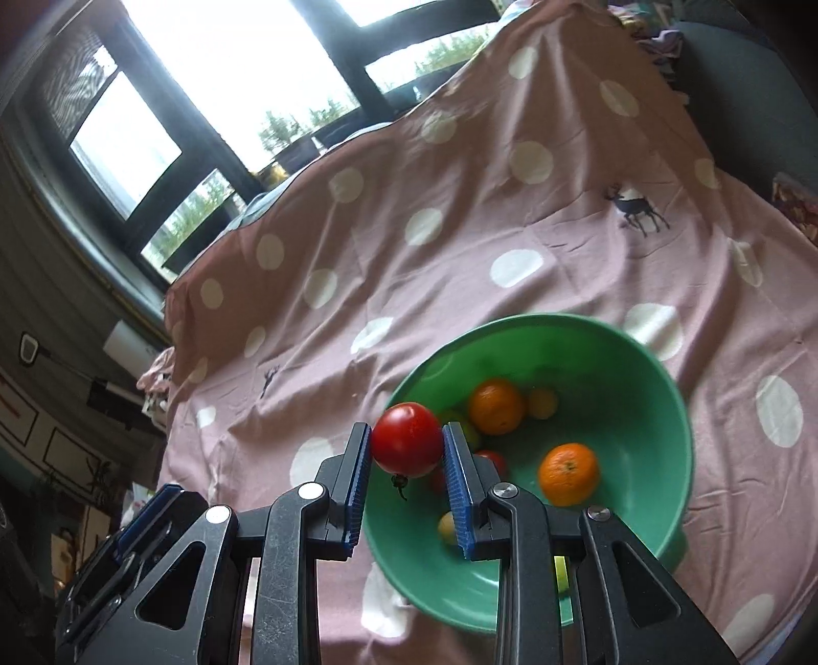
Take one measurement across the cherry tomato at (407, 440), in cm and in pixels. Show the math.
Physical size: about 2.9 cm
Opposite edges: (407, 402), (407, 477)
Size in the image = 477 - 402 = 75 px
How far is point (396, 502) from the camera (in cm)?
20.9
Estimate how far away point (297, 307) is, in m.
0.521
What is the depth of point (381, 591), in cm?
19.5
